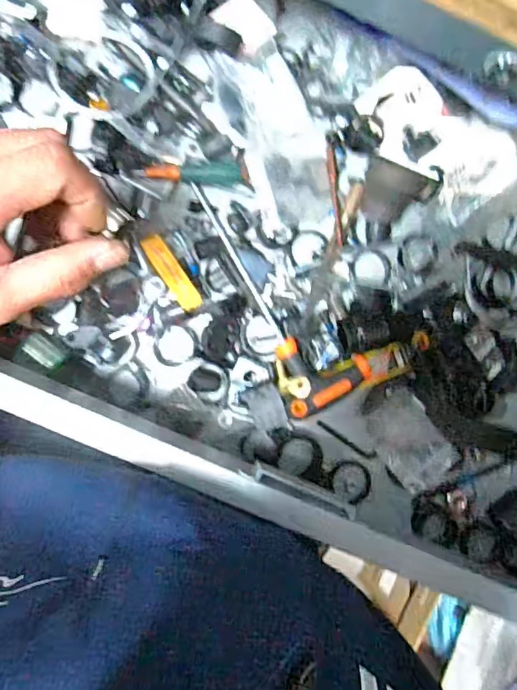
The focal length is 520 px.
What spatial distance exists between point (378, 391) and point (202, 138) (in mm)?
246

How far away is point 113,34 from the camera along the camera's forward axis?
0.38m

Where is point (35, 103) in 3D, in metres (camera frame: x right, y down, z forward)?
(-0.173, -0.188, 0.385)

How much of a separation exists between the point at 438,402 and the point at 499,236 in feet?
0.48

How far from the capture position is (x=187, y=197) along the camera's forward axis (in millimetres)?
403

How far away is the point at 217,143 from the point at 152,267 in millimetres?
107

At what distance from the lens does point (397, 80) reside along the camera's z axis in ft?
1.20

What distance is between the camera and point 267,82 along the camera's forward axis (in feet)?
1.30

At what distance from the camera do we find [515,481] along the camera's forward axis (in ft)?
1.48

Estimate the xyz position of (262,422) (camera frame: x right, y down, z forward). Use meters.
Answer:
(0.003, 0.059, 0.413)

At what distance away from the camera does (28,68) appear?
377mm

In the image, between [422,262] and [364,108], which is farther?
[422,262]

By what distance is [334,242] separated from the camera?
407 mm

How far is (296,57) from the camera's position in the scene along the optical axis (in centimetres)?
40.8

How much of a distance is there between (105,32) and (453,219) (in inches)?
12.33

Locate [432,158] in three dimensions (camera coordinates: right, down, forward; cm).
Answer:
(13.7, -14.7, 39.7)

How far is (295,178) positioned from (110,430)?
0.753 ft

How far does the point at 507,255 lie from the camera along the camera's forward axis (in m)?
0.43

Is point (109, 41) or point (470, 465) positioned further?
point (470, 465)

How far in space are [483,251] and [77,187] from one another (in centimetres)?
33.3
